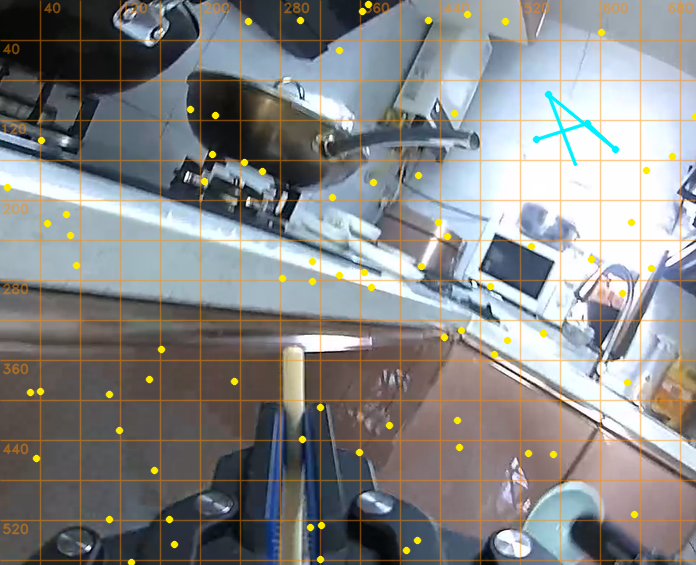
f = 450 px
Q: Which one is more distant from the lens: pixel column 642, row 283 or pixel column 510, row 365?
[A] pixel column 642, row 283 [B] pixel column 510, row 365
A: [A] pixel column 642, row 283
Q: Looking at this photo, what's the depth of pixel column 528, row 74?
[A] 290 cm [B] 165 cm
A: [B] 165 cm
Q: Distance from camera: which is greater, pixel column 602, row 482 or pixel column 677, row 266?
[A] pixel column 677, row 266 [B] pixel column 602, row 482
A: [A] pixel column 677, row 266
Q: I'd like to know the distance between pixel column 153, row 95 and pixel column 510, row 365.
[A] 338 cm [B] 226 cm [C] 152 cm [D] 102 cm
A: [D] 102 cm
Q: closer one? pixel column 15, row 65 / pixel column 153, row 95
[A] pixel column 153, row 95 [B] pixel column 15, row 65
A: [B] pixel column 15, row 65
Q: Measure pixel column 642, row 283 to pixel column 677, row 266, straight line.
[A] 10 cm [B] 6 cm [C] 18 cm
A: [C] 18 cm
